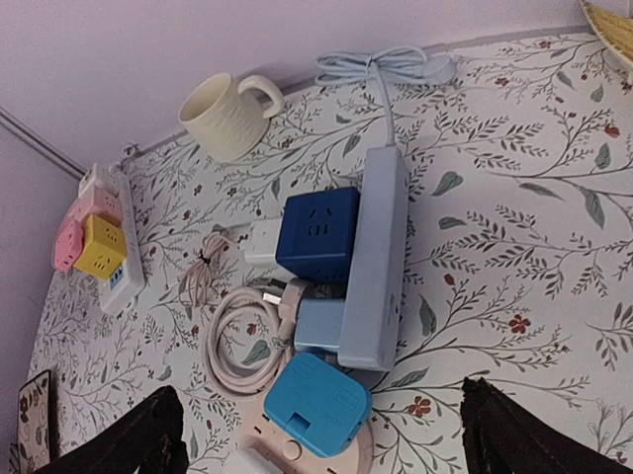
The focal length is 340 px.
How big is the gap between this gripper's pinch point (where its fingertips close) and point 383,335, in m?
0.11

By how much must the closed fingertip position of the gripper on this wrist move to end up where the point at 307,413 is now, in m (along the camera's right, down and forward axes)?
(-0.009, 0.062, 0.103)

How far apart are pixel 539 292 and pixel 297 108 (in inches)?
14.12

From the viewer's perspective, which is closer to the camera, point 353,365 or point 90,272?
point 353,365

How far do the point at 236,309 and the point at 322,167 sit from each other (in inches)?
6.71

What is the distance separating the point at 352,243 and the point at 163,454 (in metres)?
0.18

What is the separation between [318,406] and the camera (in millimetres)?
196

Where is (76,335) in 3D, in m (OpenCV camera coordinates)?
(-0.416, 0.172, 0.461)

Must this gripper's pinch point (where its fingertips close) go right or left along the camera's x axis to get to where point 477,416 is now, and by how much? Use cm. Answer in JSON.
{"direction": "right", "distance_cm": 4.7}

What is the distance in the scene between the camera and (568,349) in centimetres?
17.6

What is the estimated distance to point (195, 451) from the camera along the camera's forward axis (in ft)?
0.88

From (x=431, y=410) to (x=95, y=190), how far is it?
528mm

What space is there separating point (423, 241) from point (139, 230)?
0.43m

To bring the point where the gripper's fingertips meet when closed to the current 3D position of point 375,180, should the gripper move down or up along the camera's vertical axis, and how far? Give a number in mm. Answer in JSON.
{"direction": "up", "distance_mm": 94}

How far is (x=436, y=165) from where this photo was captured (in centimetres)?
29.0

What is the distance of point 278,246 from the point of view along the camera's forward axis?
25.3cm

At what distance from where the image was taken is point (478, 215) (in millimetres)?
251

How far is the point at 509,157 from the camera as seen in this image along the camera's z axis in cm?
25.8

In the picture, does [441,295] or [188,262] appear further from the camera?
[188,262]

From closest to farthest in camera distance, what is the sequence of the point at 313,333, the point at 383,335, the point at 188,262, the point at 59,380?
the point at 383,335
the point at 313,333
the point at 188,262
the point at 59,380

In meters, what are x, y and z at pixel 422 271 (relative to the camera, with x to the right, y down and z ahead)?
(0.081, 0.028, 0.254)

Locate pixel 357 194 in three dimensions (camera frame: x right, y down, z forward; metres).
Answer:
(0.029, -0.031, 0.250)

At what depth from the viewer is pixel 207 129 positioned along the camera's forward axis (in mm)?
383

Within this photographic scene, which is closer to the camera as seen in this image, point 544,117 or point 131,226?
point 544,117

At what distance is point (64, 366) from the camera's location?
44.3 cm

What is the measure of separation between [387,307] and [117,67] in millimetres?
563

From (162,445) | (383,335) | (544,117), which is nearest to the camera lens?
(162,445)
